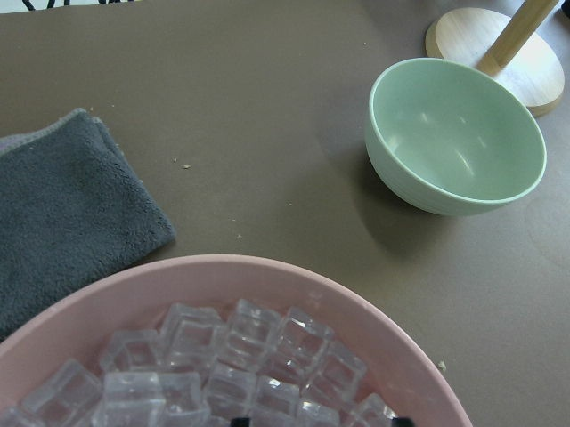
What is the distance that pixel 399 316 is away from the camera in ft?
0.910

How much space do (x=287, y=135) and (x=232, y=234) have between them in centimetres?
10.0

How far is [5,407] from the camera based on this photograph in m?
0.151

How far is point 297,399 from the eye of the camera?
18.5 centimetres

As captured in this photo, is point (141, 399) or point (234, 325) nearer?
point (141, 399)

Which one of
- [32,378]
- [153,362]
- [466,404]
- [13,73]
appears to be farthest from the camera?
[13,73]

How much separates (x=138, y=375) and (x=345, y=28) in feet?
1.216

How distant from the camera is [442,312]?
28.4cm

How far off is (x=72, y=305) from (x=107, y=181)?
131 mm

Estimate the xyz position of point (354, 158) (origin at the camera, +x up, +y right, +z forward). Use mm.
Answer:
(44, 56, 336)

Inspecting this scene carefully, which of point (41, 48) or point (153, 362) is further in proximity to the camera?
point (41, 48)

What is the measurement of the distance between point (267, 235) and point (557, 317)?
219 mm

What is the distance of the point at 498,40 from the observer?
0.409 m

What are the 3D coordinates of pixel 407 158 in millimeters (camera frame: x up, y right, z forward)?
(43, 98, 334)

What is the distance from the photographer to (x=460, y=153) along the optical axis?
34.0 centimetres

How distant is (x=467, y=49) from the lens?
0.417 metres

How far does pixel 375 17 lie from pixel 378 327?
36.4 cm

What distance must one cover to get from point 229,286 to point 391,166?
5.78 inches

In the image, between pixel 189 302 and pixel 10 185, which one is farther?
pixel 10 185

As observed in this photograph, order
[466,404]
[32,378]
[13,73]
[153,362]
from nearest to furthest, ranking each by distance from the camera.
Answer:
1. [32,378]
2. [153,362]
3. [466,404]
4. [13,73]

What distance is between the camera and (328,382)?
7.45 inches

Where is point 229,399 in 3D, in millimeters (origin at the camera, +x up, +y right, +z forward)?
(-83, -25, 181)

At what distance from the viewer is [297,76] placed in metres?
0.370
